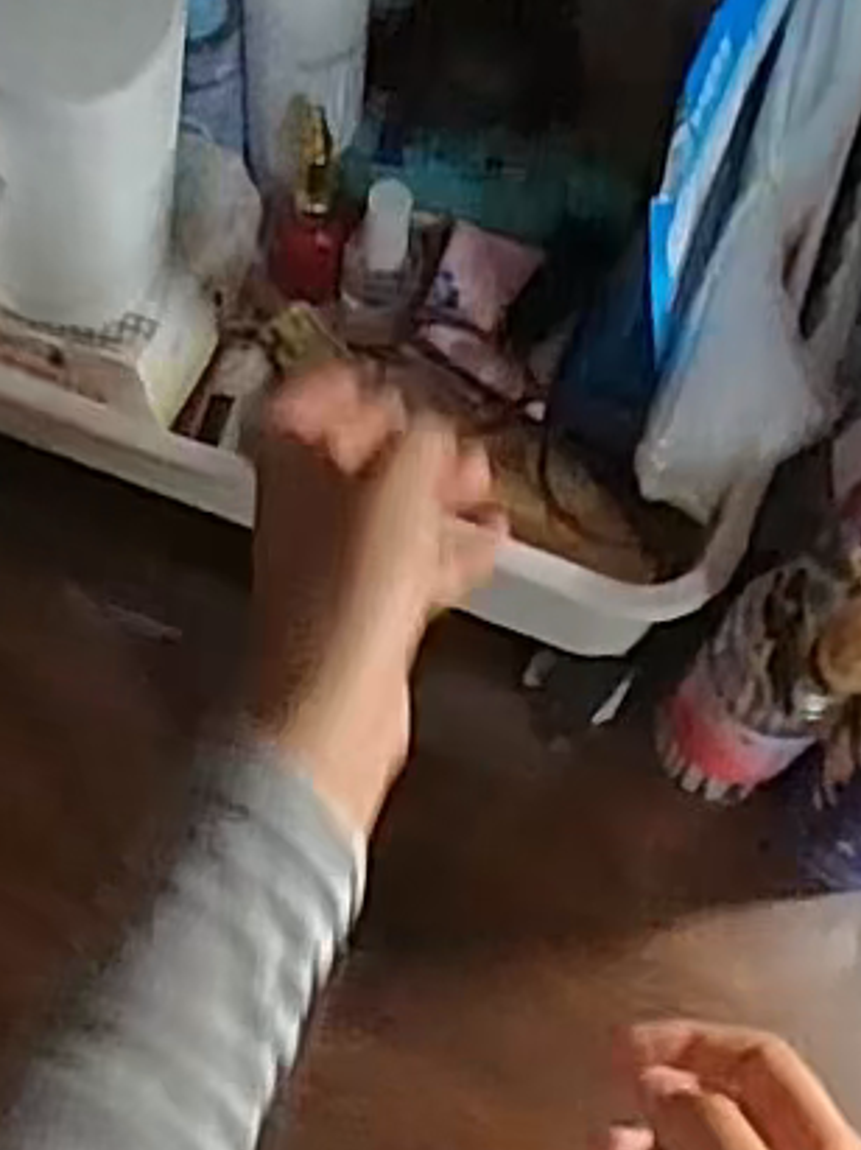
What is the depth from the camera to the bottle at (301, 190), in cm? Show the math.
Opposite edges: (315, 104), (299, 302)
Actual size across the view ≈ 7.8 cm
Apparent size = sqrt((315 - 299)^2 + (302 - 104)^2) = 199 px
Focal length ≈ 1620 px
Distance from the camera = focal length * actual size / apparent size = 1620 * 7.8 / 199 = 63.5 cm
